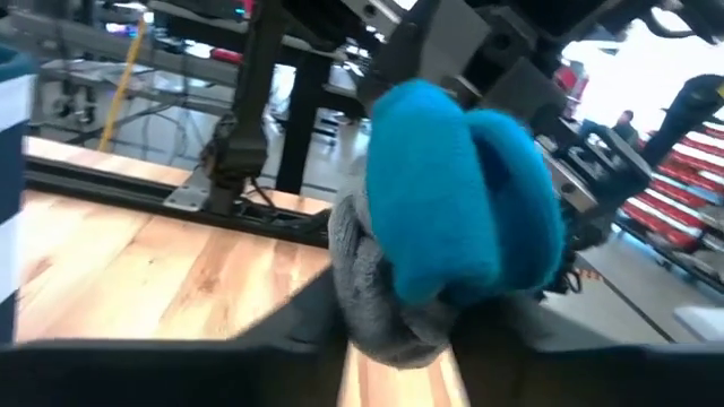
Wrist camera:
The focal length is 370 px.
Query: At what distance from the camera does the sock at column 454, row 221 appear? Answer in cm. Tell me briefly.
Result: 6 centimetres or so.
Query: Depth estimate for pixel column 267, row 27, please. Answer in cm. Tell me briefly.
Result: I'd estimate 47 centimetres.
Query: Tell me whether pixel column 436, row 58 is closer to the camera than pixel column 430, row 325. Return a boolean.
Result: false
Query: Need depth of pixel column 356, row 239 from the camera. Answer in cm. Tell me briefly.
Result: It's 8 centimetres away.
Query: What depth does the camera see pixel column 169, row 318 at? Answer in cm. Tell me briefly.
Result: It's about 40 centimetres away.
